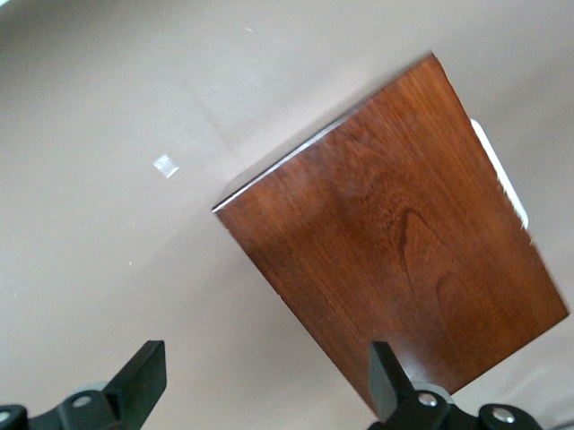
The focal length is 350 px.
- For this image, determine the depth of the point at <169, 367>.
(A) 23.1 inches
(B) 49.5 inches
- (A) 23.1 inches
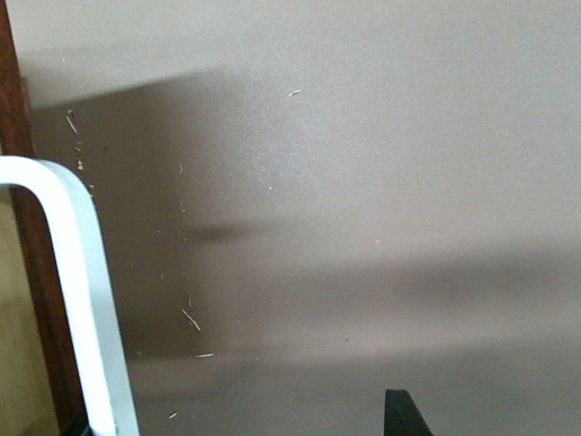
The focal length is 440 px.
- For this image, determine the depth of the handle at <90, 321>.
(A) 2.3 inches
(B) 4.5 inches
(C) 1.2 inches
(D) 0.6 inches
- (B) 4.5 inches
